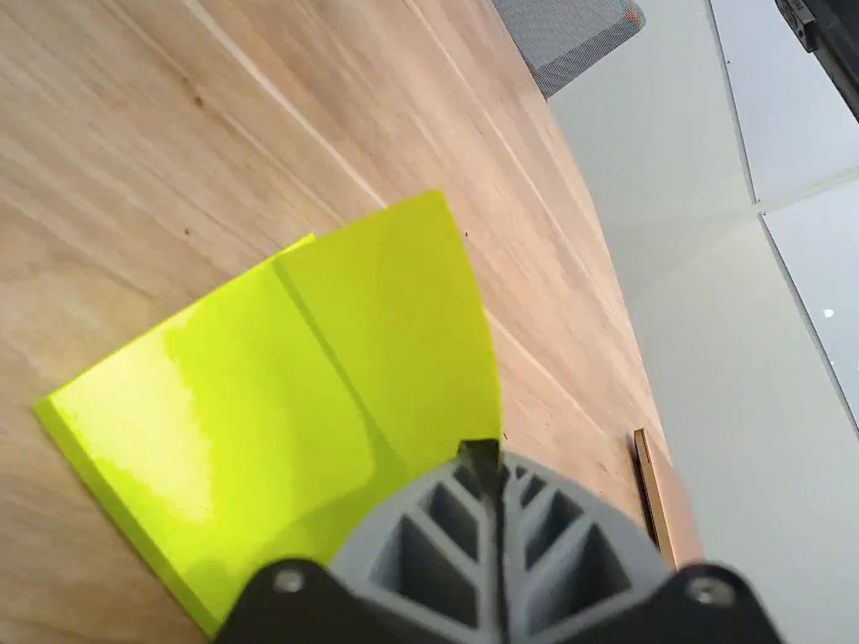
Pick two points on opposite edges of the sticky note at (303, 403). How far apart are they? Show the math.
Actual span ≈ 7.8 cm
Edge pixels: (115, 523), (477, 294)
Apparent span = √((477 − 115)² + (523 − 294)²) = 428 px
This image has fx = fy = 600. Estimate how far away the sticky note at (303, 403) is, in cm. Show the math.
Distance = focal length × actual span ÷ apparent span = 600 × 7.8 ÷ 428 = 10.9 cm
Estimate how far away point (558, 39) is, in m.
1.16
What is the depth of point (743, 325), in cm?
268.0
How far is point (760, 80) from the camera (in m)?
2.48
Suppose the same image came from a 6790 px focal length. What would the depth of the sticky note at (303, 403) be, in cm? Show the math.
Distance = focal length × actual span ÷ apparent span = 6790 × 7.8 ÷ 428 = 123.7 cm
